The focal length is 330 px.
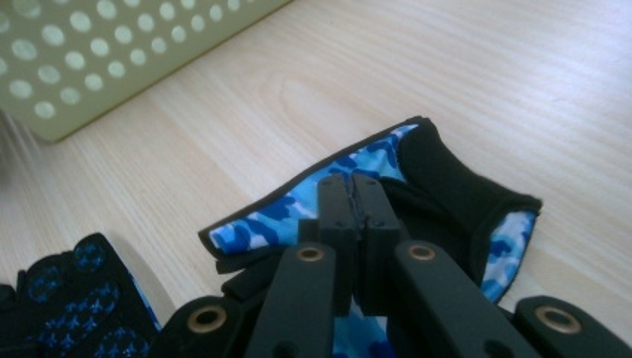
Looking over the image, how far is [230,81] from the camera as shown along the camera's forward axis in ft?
0.706

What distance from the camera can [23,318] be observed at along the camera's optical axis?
13.1 cm

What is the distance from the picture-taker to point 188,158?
182 mm

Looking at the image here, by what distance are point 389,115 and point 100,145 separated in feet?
0.570

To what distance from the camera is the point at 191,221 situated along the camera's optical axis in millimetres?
160

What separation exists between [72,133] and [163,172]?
0.078 m

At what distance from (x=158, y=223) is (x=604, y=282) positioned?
195 mm

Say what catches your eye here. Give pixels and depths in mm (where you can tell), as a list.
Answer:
- basket (96, 60): 187 mm
- black dotted glove (73, 291): 133 mm
- blue camouflage glove (313, 208)

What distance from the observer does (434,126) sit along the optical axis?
164 mm

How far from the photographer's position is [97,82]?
195mm

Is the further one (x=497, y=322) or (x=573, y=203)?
(x=573, y=203)

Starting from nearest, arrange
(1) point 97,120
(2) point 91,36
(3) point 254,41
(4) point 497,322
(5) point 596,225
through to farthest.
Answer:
1. (4) point 497,322
2. (5) point 596,225
3. (2) point 91,36
4. (1) point 97,120
5. (3) point 254,41

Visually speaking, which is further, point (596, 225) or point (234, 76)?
point (234, 76)

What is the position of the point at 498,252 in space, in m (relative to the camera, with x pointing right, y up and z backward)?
(0.062, -0.025, -0.110)

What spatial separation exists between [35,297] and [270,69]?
17.2 cm

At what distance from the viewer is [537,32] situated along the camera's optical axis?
0.685ft

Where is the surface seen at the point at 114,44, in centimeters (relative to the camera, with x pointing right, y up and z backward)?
(-11.8, 7.9, -18.8)

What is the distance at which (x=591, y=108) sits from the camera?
0.171m
